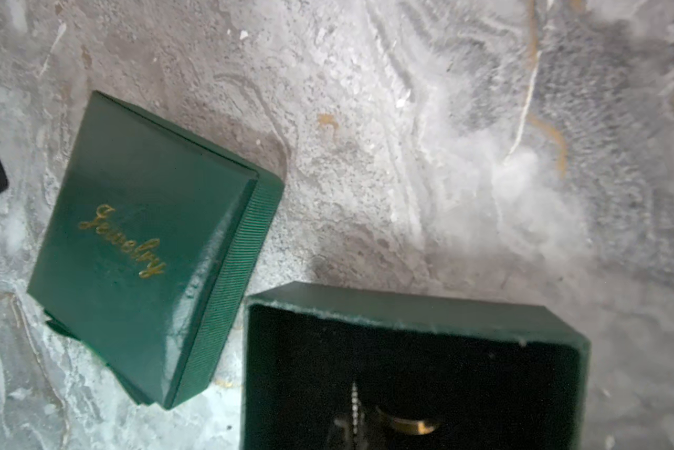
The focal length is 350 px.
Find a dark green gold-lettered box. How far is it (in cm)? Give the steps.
Pixel: (163, 212)
Edges: (104, 360), (191, 133)
Apparent span = √((191 − 104)² + (360 − 133)²) = 243 px
True span ≈ 8.2 cm
Distance = focal length × true span ÷ apparent span = 350 × 8.2 ÷ 243 = 11.8 cm
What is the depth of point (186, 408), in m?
0.143
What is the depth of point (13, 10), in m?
0.183
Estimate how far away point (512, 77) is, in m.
0.109
